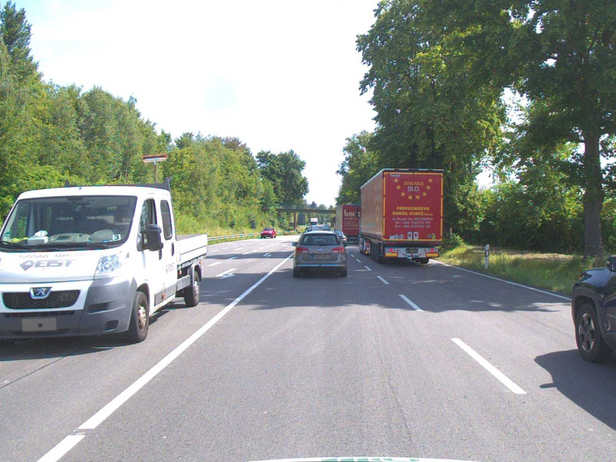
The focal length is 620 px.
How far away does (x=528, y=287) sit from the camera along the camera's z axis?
55.1 feet

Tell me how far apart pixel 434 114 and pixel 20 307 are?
1383 inches

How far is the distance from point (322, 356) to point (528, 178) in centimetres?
3524

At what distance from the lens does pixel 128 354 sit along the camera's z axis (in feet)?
25.6

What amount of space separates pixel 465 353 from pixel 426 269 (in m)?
16.8

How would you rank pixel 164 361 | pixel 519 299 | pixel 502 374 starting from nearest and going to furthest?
pixel 502 374 < pixel 164 361 < pixel 519 299

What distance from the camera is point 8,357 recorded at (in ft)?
26.2

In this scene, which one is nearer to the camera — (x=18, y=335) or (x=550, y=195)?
(x=18, y=335)

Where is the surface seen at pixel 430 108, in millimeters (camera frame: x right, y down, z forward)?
(7934, -7557, 40003)

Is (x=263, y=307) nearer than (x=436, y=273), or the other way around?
(x=263, y=307)

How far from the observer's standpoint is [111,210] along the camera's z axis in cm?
1035

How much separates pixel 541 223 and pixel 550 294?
27216mm

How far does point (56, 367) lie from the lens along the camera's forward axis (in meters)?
7.22

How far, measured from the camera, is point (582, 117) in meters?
19.3

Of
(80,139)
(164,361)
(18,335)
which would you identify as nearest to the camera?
(164,361)

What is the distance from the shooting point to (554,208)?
37.3 meters

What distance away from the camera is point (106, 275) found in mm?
8029

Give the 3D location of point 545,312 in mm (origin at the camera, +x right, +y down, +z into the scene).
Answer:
(4443, 1460, 11428)

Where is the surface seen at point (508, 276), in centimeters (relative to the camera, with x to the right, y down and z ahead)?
(680, 146, 2079)

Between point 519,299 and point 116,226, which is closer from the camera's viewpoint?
point 116,226

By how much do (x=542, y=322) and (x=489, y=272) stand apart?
12763 millimetres

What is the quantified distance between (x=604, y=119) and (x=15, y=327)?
59.6 feet

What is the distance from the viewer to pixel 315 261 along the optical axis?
19040 mm
